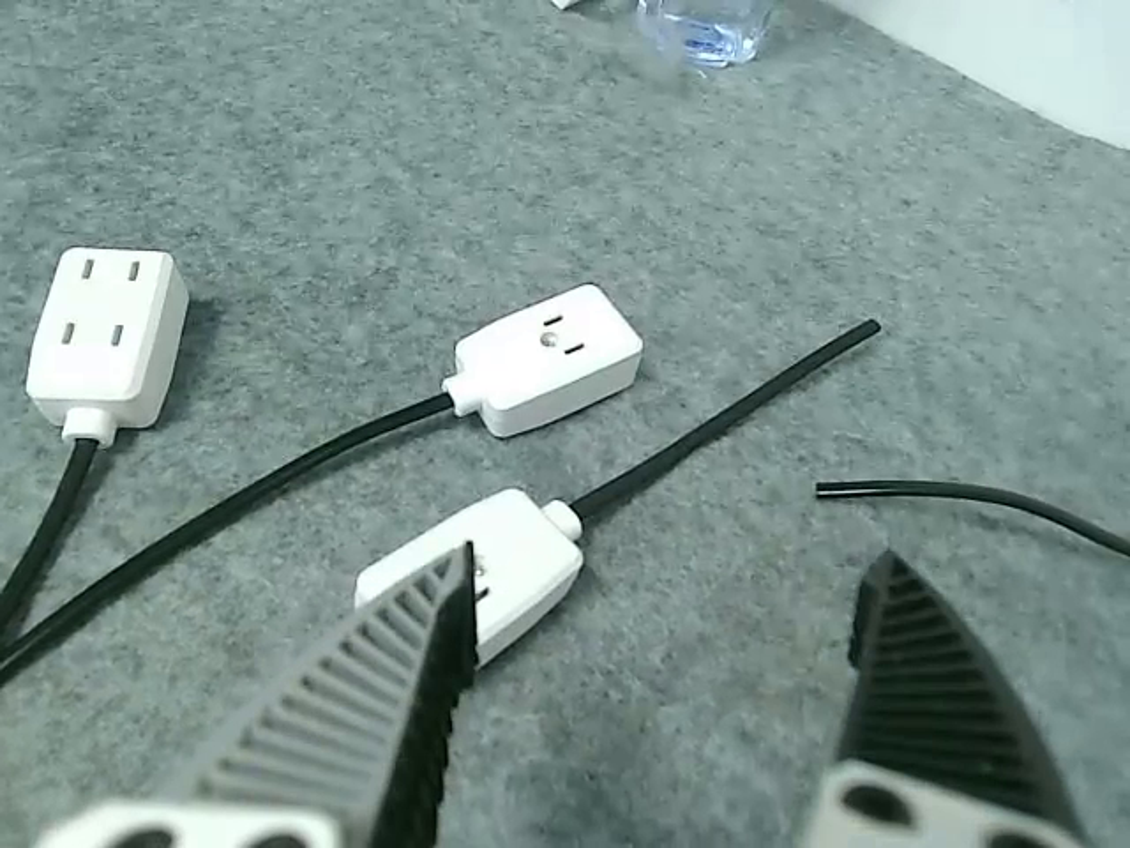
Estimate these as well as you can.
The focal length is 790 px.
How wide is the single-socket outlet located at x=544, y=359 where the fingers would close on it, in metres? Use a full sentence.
A grasp on the single-socket outlet located at x=544, y=359 requires a jaw opening of about 0.033 metres.
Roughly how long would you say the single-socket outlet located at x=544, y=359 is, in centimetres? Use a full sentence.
End to end, the single-socket outlet located at x=544, y=359 spans about 5.5 centimetres.
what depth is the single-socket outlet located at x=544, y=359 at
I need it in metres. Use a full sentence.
Looking through the camera, the single-socket outlet located at x=544, y=359 is about 0.221 metres away.
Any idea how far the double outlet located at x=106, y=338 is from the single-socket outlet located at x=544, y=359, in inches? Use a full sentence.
A straight line from the double outlet located at x=106, y=338 to the single-socket outlet located at x=544, y=359 would be 4.5 inches long.
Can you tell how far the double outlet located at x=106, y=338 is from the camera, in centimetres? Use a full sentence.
The double outlet located at x=106, y=338 sits 20.5 centimetres from the camera.
